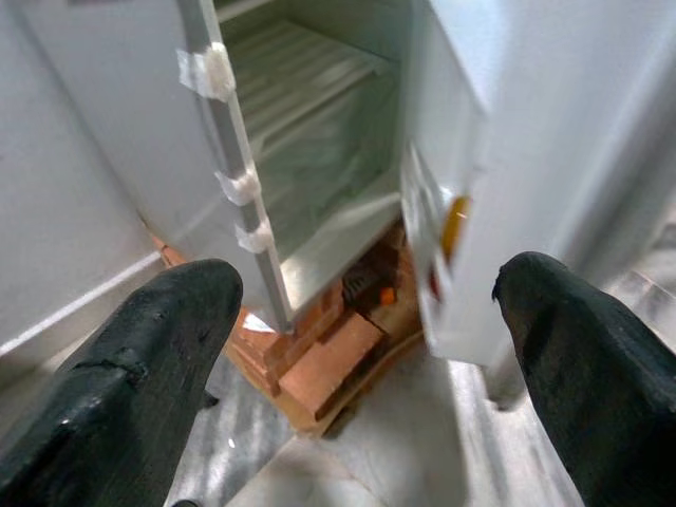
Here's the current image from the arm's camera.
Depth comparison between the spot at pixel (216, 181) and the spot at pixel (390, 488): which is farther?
The spot at pixel (390, 488).
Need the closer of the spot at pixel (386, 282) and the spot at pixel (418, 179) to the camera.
The spot at pixel (418, 179).
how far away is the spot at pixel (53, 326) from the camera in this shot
~850 millimeters.
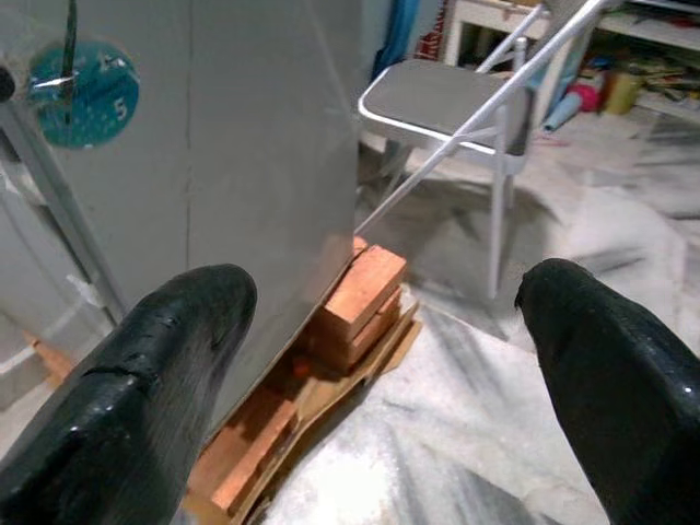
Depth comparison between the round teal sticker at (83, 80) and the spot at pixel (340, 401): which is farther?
The spot at pixel (340, 401).
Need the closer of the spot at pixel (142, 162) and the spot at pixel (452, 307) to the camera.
The spot at pixel (142, 162).
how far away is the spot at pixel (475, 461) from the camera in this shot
~817 millimeters.
